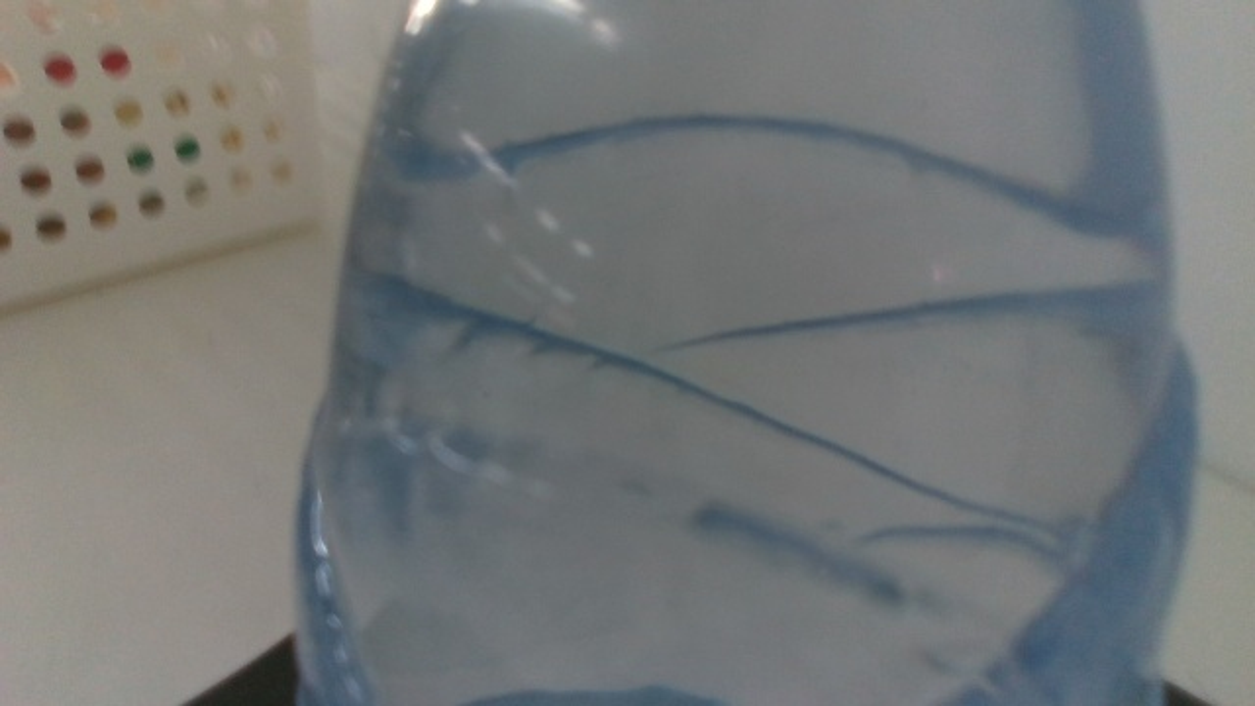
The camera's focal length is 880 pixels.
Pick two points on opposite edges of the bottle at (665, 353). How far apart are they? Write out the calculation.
Real size ~ 25.8 cm
Edge pixels: (334, 353), (1181, 353)
Apparent size = 1181 - 334 = 847 px
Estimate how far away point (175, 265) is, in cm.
30.5
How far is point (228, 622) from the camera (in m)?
0.19
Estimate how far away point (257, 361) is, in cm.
26.5
